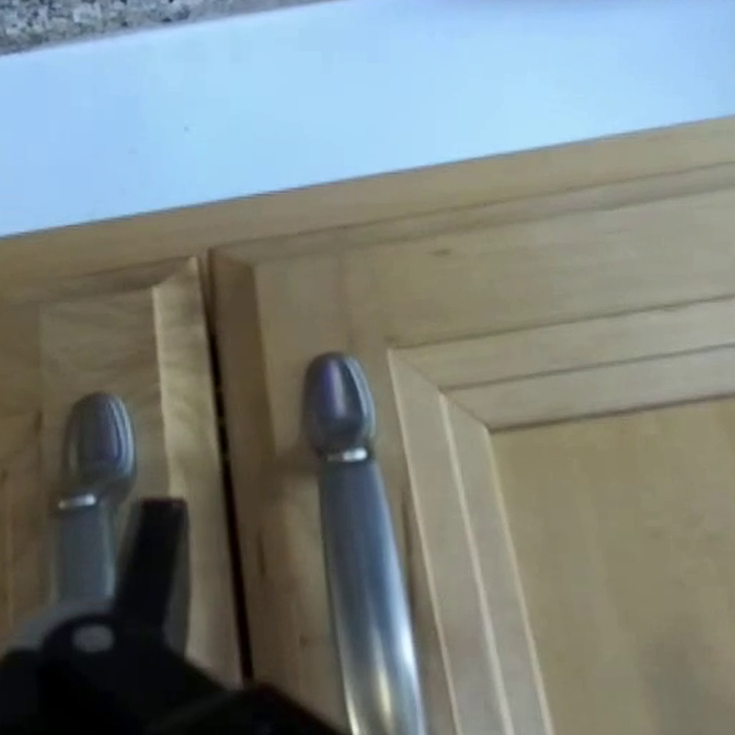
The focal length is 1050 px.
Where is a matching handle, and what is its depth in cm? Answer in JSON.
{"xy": [373, 634], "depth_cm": 19.0}
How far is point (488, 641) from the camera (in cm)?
21.0
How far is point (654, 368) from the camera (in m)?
0.232
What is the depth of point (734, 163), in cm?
24.9
